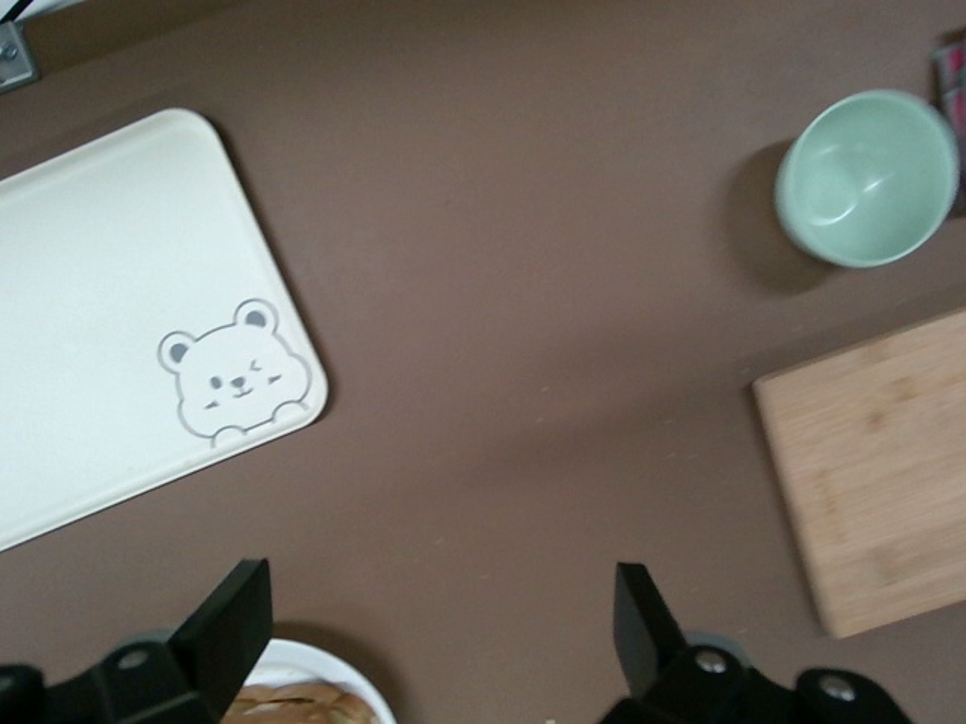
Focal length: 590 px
Checking alignment with the white plate at (290, 662): does the arm go left or right?
Answer: Left.
Checking alignment with the wooden cutting board at (864, 421): does the arm go left or right?
Answer: Right.
How far forward is the wooden cutting board at (864, 421), measured from the fingertips along where the gripper points (centimetres)?
Answer: Roughly 30.6 cm.
